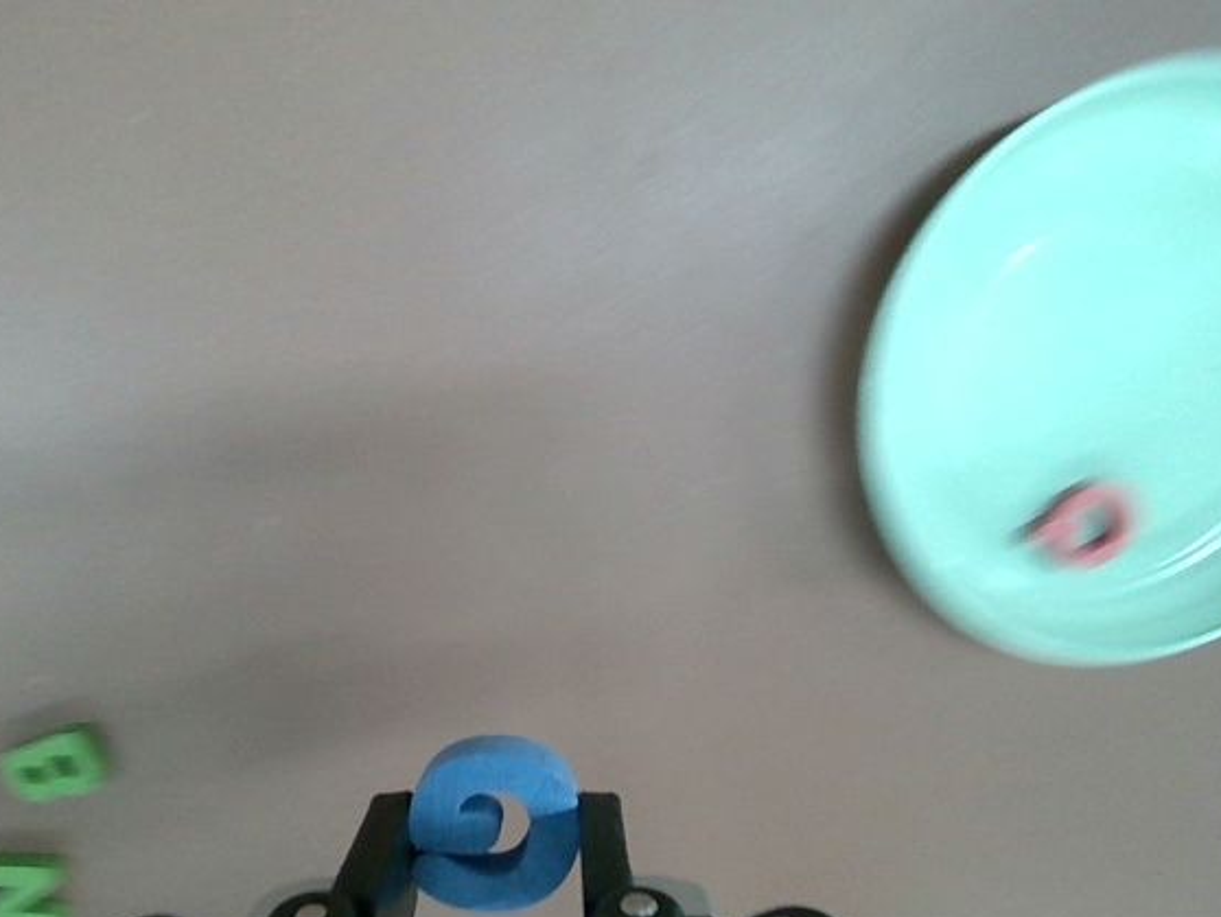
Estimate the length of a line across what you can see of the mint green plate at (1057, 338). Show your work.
Physical span ≈ 18.5 cm
Edges: (1051, 108), (1051, 659)
Span in the image = 659 - 108 = 551 px
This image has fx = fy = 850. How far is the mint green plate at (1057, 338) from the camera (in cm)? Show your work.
Distance = focal length * physical span / span in the image = 850 * 18.5 / 551 = 28.5 cm
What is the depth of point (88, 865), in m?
0.33
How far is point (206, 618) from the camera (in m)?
0.31
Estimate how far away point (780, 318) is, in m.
0.29
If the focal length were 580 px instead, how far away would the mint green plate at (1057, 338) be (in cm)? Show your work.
Distance = focal length * physical span / span in the image = 580 * 18.5 / 551 = 19.5 cm
